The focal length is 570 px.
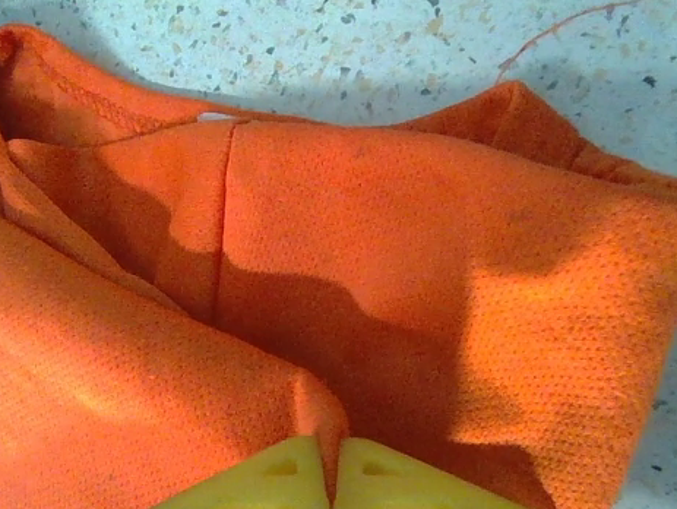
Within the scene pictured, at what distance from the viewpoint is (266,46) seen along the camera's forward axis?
14.2 centimetres

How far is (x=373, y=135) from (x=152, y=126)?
7.1 cm

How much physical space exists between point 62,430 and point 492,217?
0.327ft

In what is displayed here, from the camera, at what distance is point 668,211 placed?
3.35 inches

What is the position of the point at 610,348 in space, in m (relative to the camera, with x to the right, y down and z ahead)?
(0.042, 0.015, 0.089)

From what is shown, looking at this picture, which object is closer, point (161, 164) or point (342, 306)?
point (342, 306)

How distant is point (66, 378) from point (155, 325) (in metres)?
0.022

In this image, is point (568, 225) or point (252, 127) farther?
point (252, 127)

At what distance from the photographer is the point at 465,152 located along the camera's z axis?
10.3 cm

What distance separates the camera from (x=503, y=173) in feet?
0.321

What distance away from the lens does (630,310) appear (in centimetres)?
8.7

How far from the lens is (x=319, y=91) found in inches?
5.31

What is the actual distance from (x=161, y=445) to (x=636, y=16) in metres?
0.120

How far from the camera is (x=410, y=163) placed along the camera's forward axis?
0.351 ft

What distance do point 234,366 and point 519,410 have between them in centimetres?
5.3

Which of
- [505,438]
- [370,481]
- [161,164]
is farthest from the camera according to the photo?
[161,164]

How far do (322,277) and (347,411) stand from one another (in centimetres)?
2.8

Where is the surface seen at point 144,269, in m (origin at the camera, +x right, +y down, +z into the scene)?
(-0.050, 0.004, 0.147)

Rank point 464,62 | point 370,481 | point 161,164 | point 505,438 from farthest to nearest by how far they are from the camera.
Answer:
point 161,164
point 464,62
point 505,438
point 370,481

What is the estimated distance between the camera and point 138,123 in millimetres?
155

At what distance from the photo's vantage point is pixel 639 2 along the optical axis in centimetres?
10.5

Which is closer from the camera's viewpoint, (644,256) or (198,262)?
(644,256)

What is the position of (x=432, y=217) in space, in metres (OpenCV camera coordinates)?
(0.017, -0.007, 0.106)
